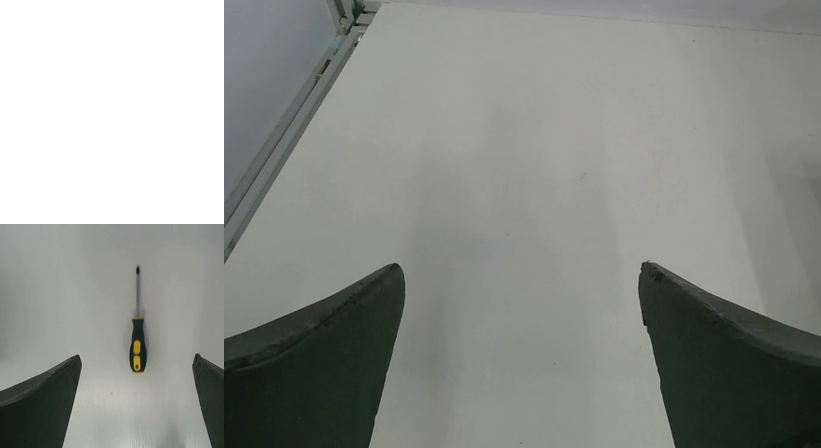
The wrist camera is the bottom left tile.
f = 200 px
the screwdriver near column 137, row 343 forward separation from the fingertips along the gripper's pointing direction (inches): 3.7
